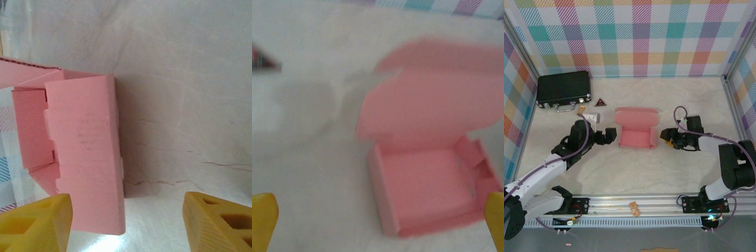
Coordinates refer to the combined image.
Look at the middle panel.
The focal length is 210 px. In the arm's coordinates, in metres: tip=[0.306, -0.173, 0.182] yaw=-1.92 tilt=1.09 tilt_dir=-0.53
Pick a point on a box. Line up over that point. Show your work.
Box: pixel (429, 186)
Where the gripper would land: (330, 240)
Gap right in the image ≈ 0.128 m
Gap up in the image ≈ 0.071 m
Image right, in the arm's axes = (cos(yaw), sin(yaw)) = (cos(-1.92), sin(-1.92)) = (-0.342, -0.940)
Image up, in the arm's axes = (-sin(yaw), cos(yaw)) = (0.940, -0.342)
Move = gap right * image right + gap up * image up = 0.128 * (-0.342, -0.940) + 0.071 * (0.940, -0.342) = (0.023, -0.145) m
New position = tip + move = (0.306, -0.173) + (0.023, -0.145) = (0.329, -0.318) m
Length of the move = sqrt(0.023^2 + (-0.145)^2) = 0.147 m
Lined up before the move (within 0.02 m)? 0.147 >= 0.02, so no
